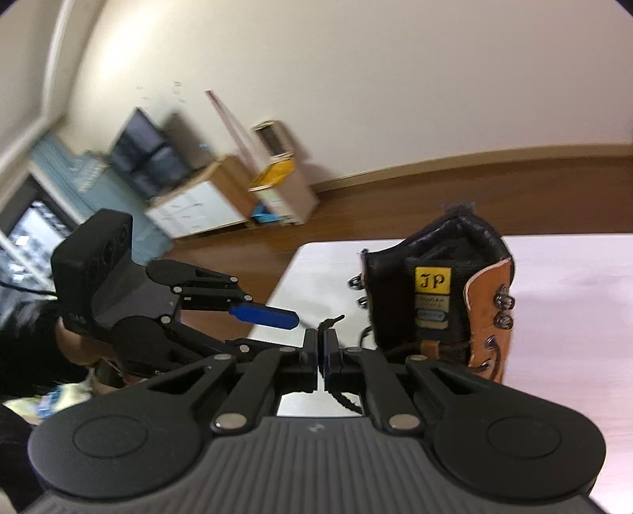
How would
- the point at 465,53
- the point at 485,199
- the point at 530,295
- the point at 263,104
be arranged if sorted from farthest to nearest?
1. the point at 263,104
2. the point at 485,199
3. the point at 465,53
4. the point at 530,295

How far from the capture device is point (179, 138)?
2121 millimetres

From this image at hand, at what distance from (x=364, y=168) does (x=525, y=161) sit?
101.2cm

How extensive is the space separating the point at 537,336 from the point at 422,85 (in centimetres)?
138.8

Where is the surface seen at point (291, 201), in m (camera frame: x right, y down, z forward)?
(-0.182, -0.457, 1.896)

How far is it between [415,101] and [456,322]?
57.74 inches

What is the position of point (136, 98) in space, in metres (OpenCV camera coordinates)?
(-1.558, -1.468, 1.811)

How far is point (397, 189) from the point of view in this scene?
5.425 ft

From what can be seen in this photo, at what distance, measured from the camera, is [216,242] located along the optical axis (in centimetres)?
265.4

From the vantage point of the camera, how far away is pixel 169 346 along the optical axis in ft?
0.527

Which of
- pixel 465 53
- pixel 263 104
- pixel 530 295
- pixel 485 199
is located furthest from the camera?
pixel 263 104

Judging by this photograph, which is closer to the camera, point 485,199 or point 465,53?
point 465,53

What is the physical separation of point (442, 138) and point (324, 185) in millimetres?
932

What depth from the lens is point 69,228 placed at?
9.579 feet

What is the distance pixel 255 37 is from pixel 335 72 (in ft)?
1.652

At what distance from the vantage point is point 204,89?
1617mm

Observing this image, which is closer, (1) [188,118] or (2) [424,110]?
(2) [424,110]

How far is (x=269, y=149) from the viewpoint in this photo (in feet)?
6.192

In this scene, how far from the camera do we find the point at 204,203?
2.249 meters

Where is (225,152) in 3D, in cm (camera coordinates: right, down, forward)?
(-73.9, -92.8, 210.0)

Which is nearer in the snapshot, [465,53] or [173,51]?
[465,53]

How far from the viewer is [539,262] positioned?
281mm

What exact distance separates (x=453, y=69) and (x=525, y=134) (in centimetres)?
50.5
